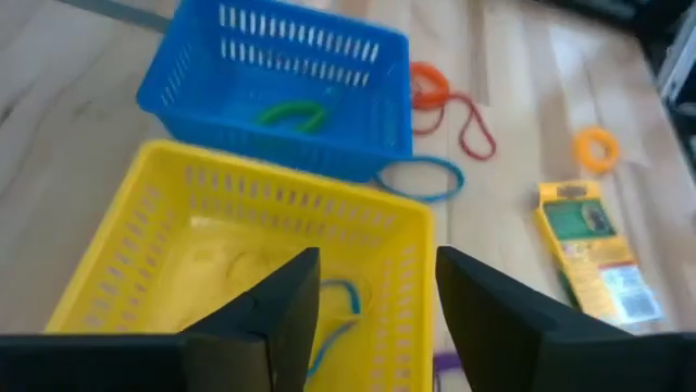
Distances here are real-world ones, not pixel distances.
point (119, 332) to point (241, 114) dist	0.159 m
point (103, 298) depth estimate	0.149 m
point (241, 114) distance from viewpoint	0.259 m
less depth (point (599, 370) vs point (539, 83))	point (599, 370)
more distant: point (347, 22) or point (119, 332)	point (347, 22)
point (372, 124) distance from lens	0.270 m
